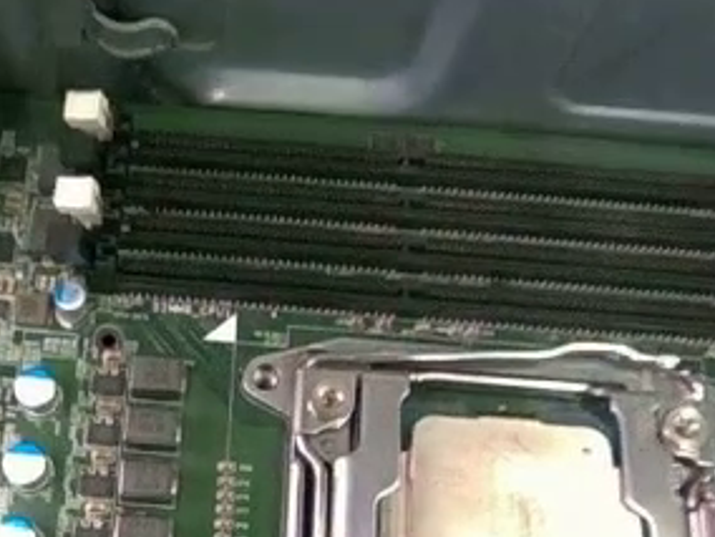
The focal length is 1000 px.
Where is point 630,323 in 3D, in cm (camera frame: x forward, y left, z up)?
(21.7, -5.5, -1.2)

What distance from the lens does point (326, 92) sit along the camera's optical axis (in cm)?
22.6

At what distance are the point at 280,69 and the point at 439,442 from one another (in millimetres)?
87

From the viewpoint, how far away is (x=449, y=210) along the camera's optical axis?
0.218 metres

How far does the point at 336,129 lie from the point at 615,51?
5.9 centimetres

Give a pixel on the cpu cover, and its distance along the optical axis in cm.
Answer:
(328, 492), 18.8 cm

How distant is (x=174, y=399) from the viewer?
0.634 ft

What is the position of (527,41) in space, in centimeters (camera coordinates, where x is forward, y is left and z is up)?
(20.9, -3.3, 4.5)

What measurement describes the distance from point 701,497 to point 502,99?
0.091 m

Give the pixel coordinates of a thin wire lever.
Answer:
(469, 356)

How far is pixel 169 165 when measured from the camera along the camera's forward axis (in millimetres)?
213

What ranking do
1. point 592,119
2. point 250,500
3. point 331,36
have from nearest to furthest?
point 250,500, point 331,36, point 592,119

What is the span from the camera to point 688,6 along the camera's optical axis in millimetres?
199

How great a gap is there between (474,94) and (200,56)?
0.197ft

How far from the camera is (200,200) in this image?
0.687 ft

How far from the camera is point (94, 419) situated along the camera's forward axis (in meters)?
0.190

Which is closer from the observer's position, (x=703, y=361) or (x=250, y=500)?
(x=250, y=500)

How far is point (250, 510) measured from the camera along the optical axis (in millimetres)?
189

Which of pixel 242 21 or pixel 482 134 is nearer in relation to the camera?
pixel 242 21
